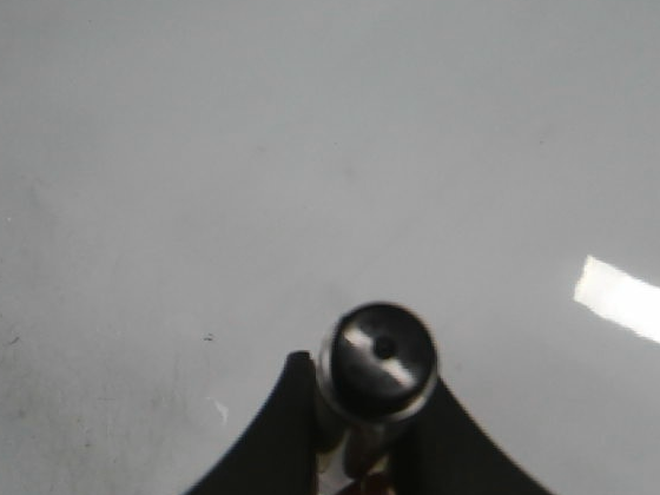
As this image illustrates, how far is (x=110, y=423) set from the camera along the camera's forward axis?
0.287m

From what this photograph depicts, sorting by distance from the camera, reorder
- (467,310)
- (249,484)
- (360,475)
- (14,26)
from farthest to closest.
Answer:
1. (14,26)
2. (467,310)
3. (360,475)
4. (249,484)

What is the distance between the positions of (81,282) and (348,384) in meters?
0.293

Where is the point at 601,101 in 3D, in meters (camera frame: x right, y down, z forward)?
(0.134, -0.072, 0.282)

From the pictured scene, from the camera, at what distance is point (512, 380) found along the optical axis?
0.779 feet

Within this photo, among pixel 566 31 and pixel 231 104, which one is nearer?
pixel 566 31

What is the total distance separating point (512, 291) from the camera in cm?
25.4

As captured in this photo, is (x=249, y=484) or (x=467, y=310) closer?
(x=249, y=484)

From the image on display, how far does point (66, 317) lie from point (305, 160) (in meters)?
0.157

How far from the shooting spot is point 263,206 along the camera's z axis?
318 mm

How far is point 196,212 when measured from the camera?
331 millimetres

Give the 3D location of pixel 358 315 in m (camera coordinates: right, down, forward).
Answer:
(0.004, 0.009, 0.079)

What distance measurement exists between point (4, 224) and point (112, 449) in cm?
17.9

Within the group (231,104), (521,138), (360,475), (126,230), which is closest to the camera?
(360,475)

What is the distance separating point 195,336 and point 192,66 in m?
0.196

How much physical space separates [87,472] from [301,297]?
0.128 metres

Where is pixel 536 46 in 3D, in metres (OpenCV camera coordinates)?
(0.112, -0.109, 0.309)

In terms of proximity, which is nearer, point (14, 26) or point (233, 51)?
point (233, 51)

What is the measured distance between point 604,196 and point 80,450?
0.273 m

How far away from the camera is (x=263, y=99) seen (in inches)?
14.05

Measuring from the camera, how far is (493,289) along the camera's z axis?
25.7cm

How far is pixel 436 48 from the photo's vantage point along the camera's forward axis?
33.0cm

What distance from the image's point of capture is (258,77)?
36.8cm
